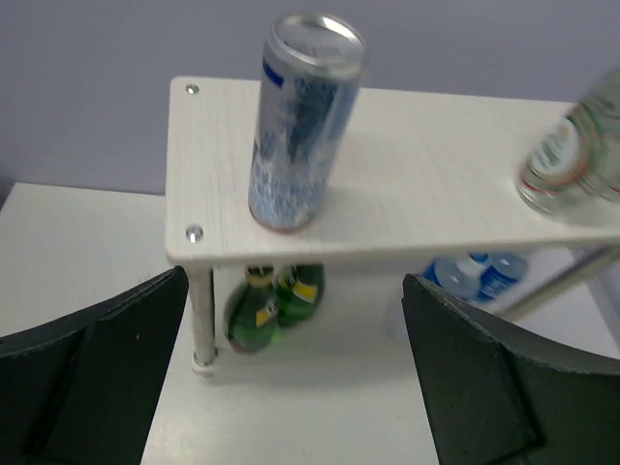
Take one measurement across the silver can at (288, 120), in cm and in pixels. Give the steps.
Real size ≈ 5.0 cm
Endpoints: (257, 117), (345, 127)
Size in the image = sqrt((345 - 257)^2 + (127 - 117)^2) = 89 px
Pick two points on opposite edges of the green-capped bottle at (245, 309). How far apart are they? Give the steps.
Real size ≈ 6.1 cm
Endpoints: (225, 309), (277, 309)
Size in the image = 277 - 225 = 52 px
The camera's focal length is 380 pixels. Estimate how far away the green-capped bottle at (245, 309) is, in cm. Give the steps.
Depth = focal length * real size / size in the image = 380 * 6.1 / 52 = 44.6 cm
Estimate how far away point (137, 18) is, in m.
0.443
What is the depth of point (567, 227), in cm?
34.3
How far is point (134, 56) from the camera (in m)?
0.481
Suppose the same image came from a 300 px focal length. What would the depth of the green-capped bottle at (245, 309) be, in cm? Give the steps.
Depth = focal length * real size / size in the image = 300 * 6.1 / 52 = 35.2 cm
